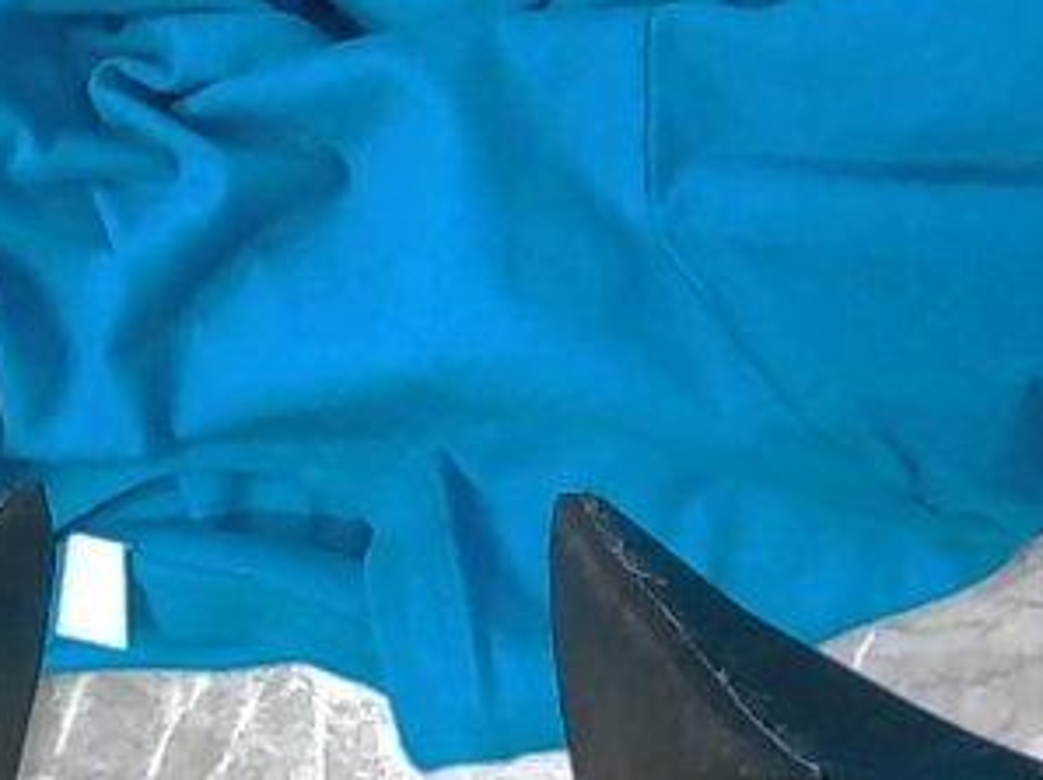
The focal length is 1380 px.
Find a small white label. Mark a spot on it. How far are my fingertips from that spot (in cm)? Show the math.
Where the fingertips would meet: pixel (293, 524), depth: about 14.9 cm
Small white label: pixel (96, 596), depth: about 32.6 cm
Forward = object depth - fingertip depth = 32.6 - 14.9 = 17.7 cm
Right of the fingertips: about -5.3 cm
Down from the fingertips: about 3.9 cm
Straight-line distance = sqrt(forward^2 + right^2 + down^2) = sqrt(17.7^2 + (-5.3)^2 + 3.9^2) = 18.9 cm
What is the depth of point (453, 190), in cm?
23.8
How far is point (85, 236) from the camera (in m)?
0.298
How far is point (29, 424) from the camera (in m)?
0.332
